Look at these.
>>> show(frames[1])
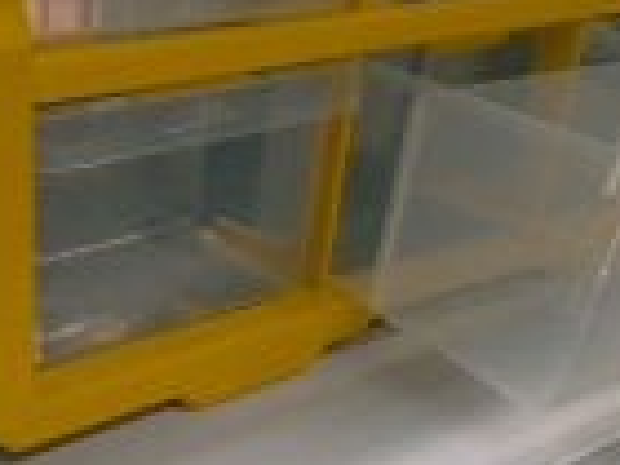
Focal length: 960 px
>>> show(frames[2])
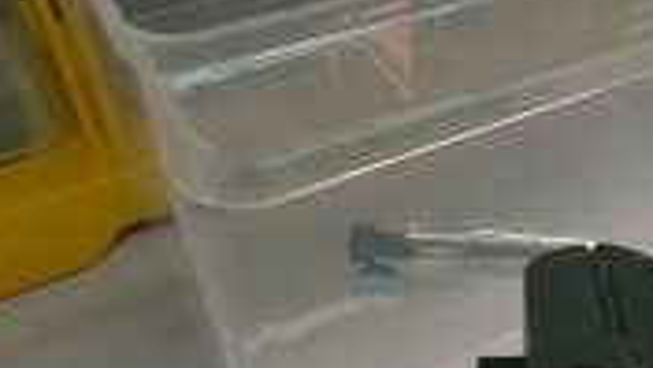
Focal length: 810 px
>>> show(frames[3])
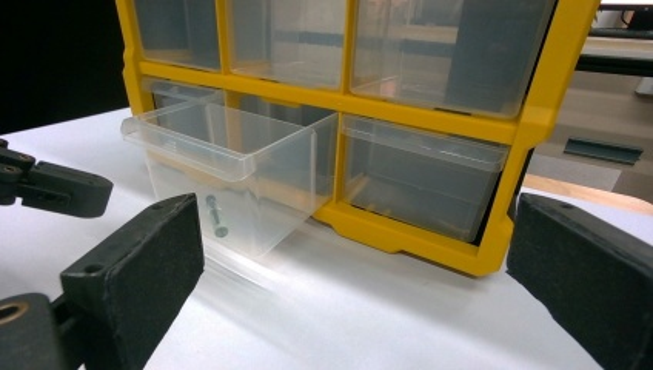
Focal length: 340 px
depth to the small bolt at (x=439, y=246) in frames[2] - 5.0 inches
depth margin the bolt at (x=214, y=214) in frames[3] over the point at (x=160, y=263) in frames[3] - 6.3 inches
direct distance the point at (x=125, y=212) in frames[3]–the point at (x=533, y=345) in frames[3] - 13.5 inches
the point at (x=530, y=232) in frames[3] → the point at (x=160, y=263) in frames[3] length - 3.5 inches
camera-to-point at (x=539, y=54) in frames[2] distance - 3.6 inches
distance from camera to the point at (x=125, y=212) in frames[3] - 12.4 inches
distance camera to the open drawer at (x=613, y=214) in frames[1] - 10.5 inches
